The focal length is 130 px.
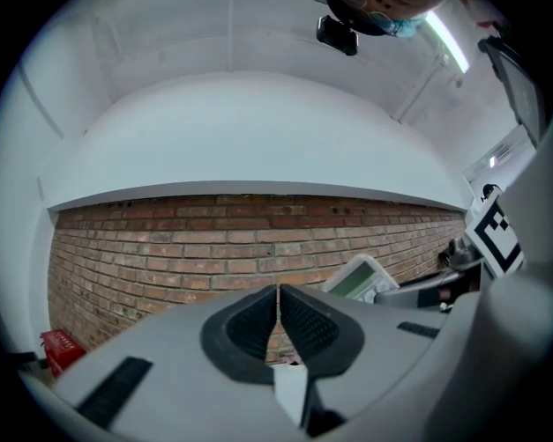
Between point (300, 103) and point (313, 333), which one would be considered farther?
point (300, 103)

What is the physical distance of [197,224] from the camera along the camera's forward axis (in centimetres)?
50.3

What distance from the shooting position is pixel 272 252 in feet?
1.663

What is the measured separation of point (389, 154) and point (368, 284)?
1040 mm

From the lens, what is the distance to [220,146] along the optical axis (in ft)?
1.593

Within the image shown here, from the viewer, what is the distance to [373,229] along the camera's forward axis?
2.029ft

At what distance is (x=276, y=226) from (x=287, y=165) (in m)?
0.253

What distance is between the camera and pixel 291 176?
0.476m

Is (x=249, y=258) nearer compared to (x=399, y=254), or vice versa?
(x=249, y=258)

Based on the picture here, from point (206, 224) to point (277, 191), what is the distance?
1.046 ft

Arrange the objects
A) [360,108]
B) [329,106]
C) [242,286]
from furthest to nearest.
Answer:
[360,108] → [329,106] → [242,286]

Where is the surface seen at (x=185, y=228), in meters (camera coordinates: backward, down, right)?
(-0.488, 0.031, -0.376)

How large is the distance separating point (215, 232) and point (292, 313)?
1.610ft

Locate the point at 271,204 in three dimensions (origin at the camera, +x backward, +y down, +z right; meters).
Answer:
(-0.581, -0.072, -0.023)

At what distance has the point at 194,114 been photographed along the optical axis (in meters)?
0.563

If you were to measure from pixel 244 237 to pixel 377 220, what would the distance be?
705mm

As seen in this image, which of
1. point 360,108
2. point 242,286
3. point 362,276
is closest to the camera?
point 362,276

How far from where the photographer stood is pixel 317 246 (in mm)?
541

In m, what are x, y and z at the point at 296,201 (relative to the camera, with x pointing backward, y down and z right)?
(-0.606, -0.092, 0.094)

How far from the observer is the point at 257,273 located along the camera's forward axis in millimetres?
471

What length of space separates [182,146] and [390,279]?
0.764m

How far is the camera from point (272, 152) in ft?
1.666

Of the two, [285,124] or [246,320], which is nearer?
[246,320]
